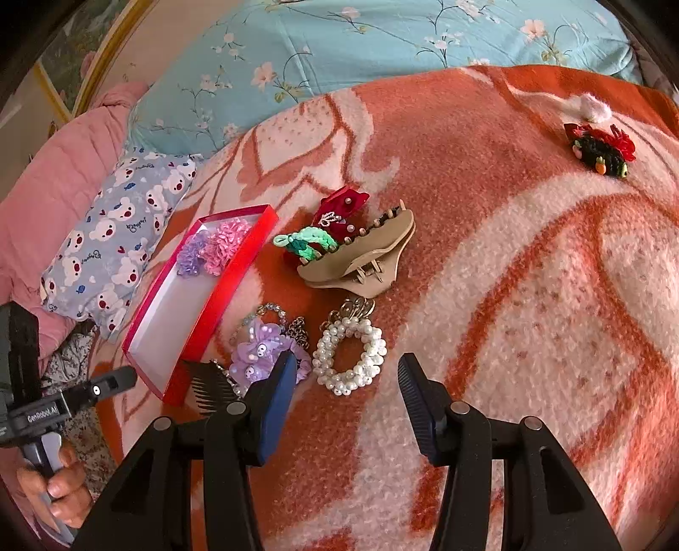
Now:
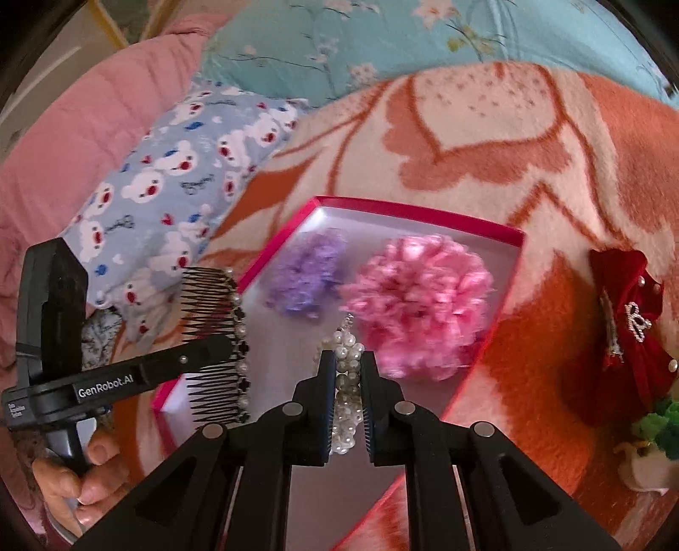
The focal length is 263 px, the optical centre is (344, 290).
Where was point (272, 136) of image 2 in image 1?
[180, 185]
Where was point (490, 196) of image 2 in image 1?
[277, 193]
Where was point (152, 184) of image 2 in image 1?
[109, 228]
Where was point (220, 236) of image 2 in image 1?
[154, 257]
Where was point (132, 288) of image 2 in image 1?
[102, 298]
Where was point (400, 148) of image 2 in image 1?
[244, 179]
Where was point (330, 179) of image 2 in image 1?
[211, 207]
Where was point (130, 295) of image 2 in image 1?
[101, 302]
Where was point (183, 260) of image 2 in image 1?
[133, 275]
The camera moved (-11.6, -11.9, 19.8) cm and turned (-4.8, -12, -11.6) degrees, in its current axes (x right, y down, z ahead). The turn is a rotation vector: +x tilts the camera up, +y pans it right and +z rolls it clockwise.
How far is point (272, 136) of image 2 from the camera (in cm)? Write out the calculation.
Same point in image 1: (180, 185)
Lens distortion: too large to triangulate
Depth ~ 42.0 cm
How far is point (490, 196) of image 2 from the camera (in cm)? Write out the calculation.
Same point in image 1: (277, 193)
Lens distortion: too large to triangulate
Depth ~ 19.1 cm
